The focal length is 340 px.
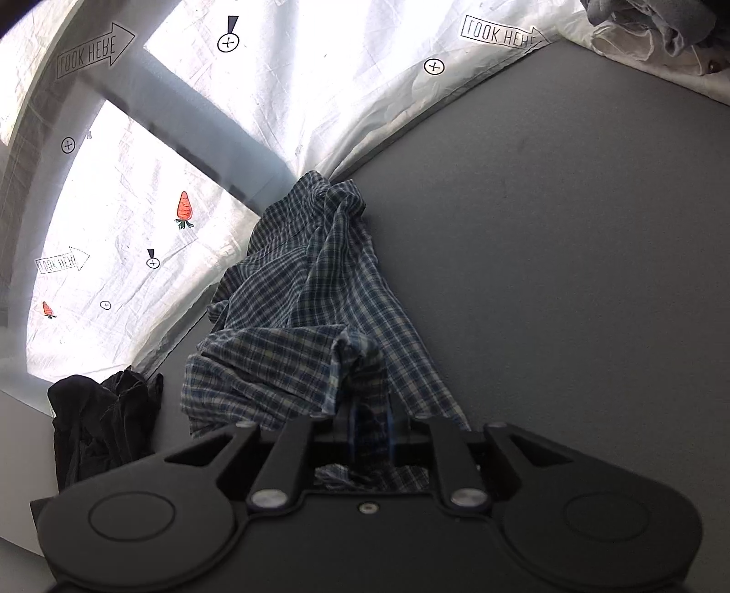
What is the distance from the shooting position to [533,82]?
29.1 centimetres

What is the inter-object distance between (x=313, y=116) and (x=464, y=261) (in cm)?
31.3

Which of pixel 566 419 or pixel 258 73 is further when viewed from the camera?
pixel 258 73

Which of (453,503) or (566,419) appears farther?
(566,419)

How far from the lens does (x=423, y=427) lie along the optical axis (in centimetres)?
9.5

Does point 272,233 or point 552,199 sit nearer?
point 552,199

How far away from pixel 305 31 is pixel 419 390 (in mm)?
424

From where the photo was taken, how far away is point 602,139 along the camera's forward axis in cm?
20.4

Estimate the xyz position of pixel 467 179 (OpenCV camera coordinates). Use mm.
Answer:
(88, -128, 290)

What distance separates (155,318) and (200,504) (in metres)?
0.722

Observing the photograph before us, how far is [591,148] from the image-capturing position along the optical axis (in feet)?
0.684

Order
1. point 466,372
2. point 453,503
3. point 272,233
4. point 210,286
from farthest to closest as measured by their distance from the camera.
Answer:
point 210,286 → point 272,233 → point 466,372 → point 453,503

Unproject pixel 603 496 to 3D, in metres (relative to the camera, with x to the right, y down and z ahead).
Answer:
(0.045, 0.035, 0.048)

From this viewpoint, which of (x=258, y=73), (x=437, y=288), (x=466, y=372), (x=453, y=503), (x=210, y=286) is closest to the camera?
(x=453, y=503)

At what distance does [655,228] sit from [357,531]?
0.228 meters

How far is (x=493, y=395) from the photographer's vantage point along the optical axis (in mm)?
189

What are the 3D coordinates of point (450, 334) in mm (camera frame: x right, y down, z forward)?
(54, 12, 230)

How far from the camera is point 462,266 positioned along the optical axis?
0.250m

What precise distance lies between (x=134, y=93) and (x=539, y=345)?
0.530m

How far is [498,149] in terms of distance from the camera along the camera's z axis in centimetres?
28.0

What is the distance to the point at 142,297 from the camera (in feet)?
1.882

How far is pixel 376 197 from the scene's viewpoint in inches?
14.98

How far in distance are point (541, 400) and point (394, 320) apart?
114 millimetres
